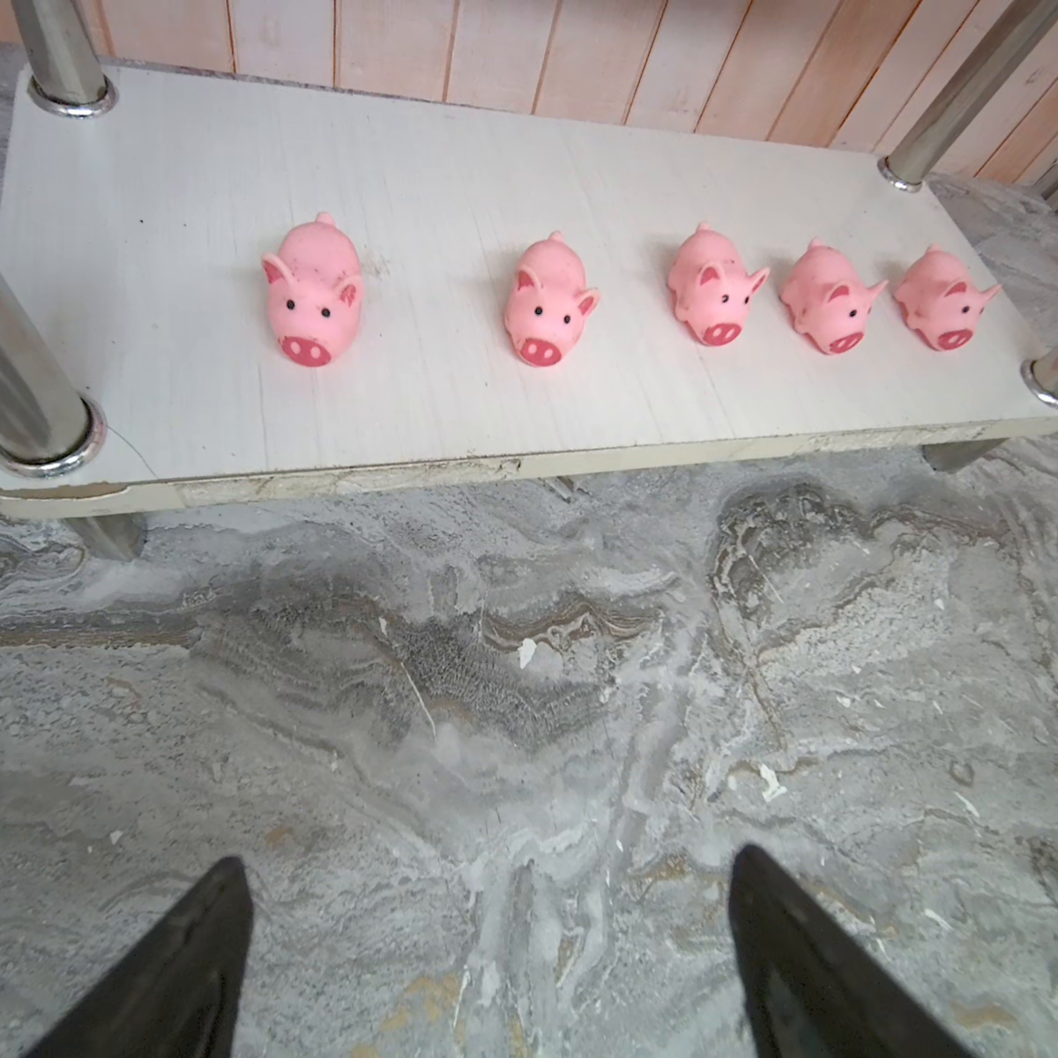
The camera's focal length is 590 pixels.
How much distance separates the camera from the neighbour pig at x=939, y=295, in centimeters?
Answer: It's about 28.8 centimeters away.
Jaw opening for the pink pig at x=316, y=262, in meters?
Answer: 0.030 meters
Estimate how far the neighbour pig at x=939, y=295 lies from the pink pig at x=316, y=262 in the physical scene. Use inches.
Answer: Looks like 11.5 inches.
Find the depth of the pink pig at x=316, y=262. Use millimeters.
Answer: The pink pig at x=316, y=262 sits about 198 millimeters away.
